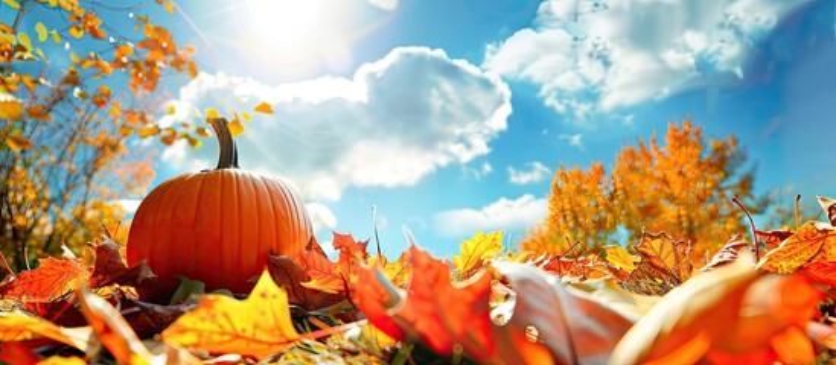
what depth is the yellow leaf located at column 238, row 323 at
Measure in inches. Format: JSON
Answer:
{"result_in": 24.8}
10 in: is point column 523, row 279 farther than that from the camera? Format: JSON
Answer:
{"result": true}
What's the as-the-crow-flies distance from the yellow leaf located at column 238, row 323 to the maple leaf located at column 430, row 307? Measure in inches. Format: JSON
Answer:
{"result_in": 5.5}
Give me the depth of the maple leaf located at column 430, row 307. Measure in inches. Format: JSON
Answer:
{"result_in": 24.3}
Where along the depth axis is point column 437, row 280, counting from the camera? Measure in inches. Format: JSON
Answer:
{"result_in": 23.5}
